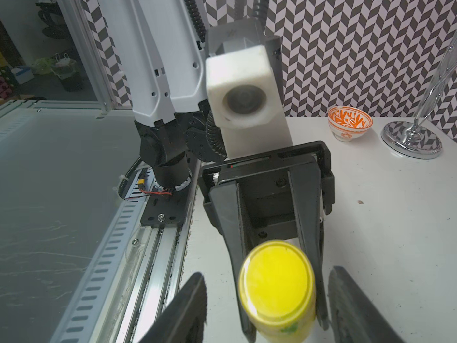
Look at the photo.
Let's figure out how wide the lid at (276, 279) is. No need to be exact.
about 3 centimeters
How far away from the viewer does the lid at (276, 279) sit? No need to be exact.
about 9 centimeters
